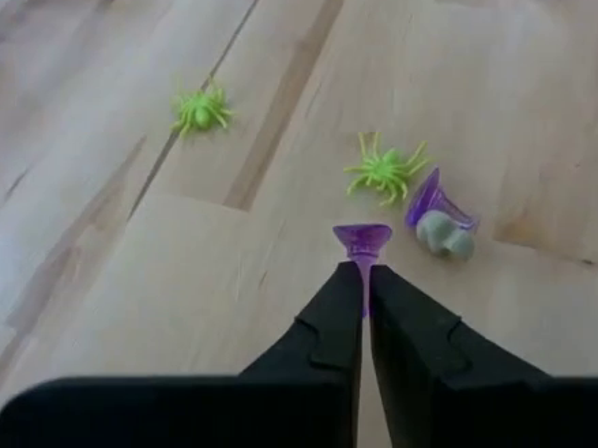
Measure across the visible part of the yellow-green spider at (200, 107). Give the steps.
Physical size ≈ 2.3 cm
Edges: (173, 112), (224, 104)
Size in the image = √((224 − 173)² + (112 − 104)²) = 52 px
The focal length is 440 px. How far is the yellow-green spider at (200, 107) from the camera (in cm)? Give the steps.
Distance = focal length × physical size ÷ size in the image = 440 × 2.3 ÷ 52 = 19.5 cm
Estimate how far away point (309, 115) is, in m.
0.185
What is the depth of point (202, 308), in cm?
14.8
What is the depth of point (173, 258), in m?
0.158
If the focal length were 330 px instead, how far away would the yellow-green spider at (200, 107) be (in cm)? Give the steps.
Distance = focal length × physical size ÷ size in the image = 330 × 2.3 ÷ 52 = 14.6 cm
